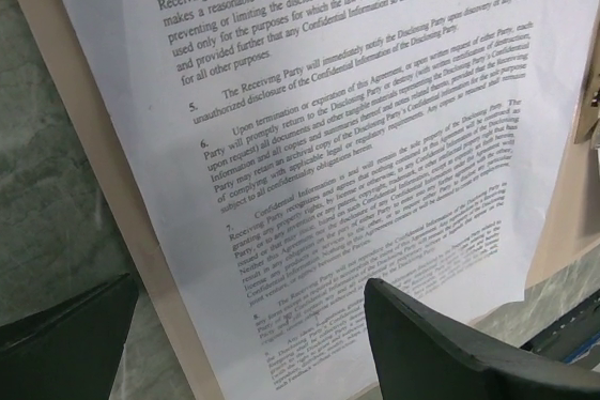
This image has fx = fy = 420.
Which way to the bare tan folder located at [577, 221] from the tool tip, left or right? -> right
Still short of the bare tan folder located at [577, 221] after the jaws advance 4 inches straight ahead? Reply YES or NO. -> YES
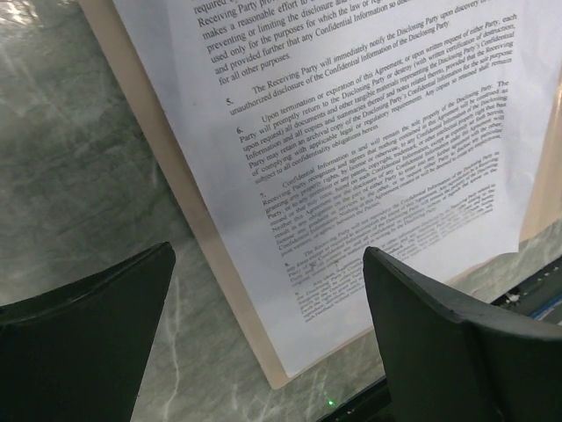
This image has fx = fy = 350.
Which way to the bare tan folder from the tool tip, left or right? -> right
Still short of the bare tan folder after the jaws advance 7.9 inches straight ahead? Reply YES or NO. -> NO
